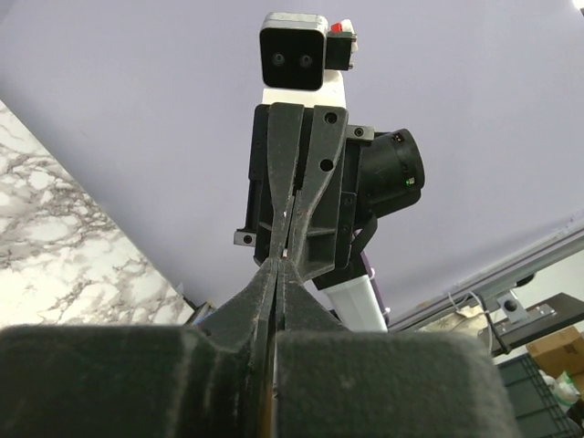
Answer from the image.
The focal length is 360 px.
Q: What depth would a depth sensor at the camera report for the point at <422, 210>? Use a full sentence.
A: The point at <422, 210> has a depth from the camera of 73.1 centimeters.
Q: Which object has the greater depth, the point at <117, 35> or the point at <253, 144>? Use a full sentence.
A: Between the point at <253, 144> and the point at <117, 35>, the one that lies farther from the camera is the point at <117, 35>.
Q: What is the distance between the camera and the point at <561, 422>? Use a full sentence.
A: The estimated depth of the point at <561, 422> from the camera is 201.1 centimeters.
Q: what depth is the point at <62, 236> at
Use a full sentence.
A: From the lens, the point at <62, 236> is about 70.9 centimeters away.
